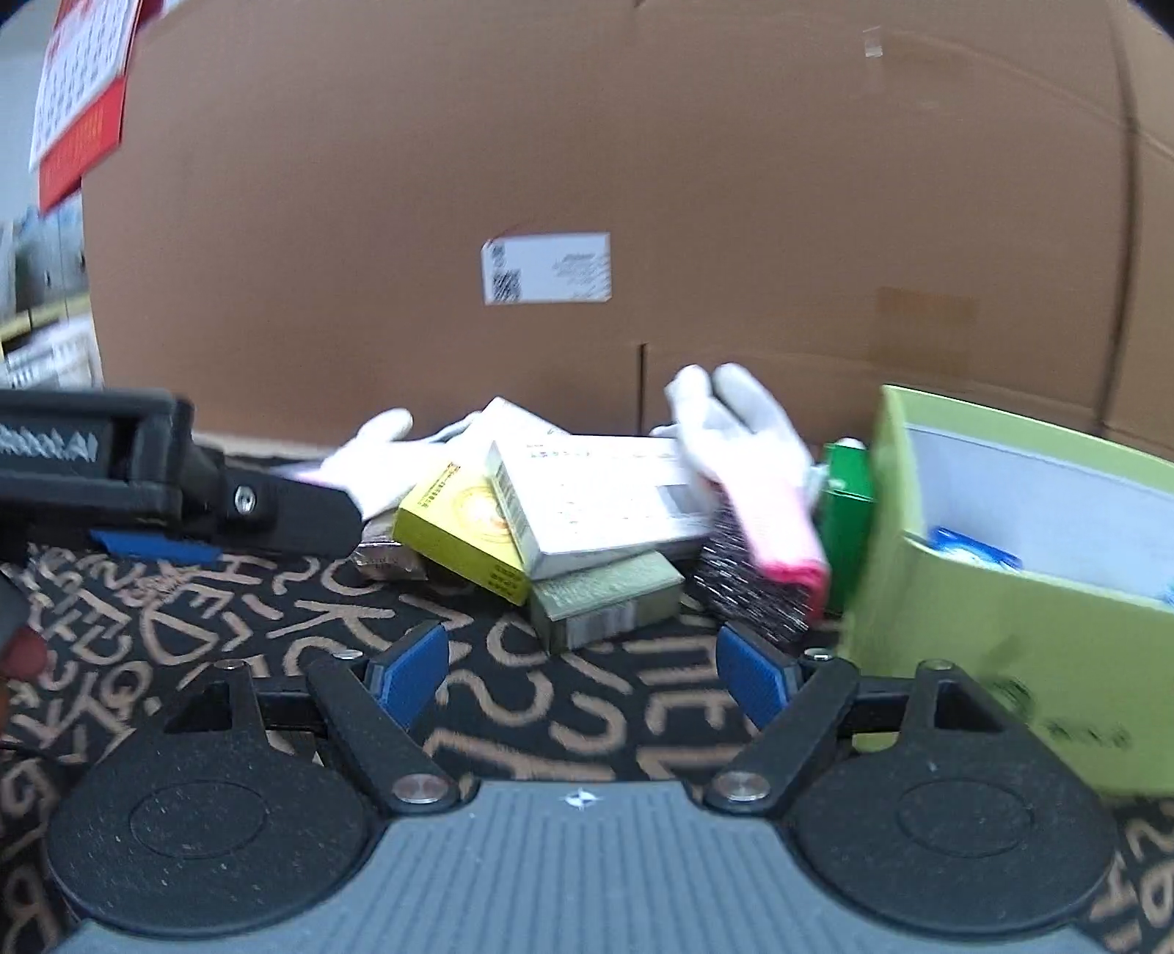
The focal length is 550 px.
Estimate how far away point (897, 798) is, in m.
0.048
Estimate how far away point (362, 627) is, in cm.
23.0
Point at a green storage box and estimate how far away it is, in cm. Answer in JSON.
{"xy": [1006, 617], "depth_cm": 11.7}
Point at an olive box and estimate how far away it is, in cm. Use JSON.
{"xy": [610, 599], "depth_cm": 22.0}
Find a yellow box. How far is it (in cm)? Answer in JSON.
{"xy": [463, 536], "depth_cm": 23.0}
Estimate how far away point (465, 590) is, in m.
0.256
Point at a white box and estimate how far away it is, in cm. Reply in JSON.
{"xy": [595, 507], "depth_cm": 24.5}
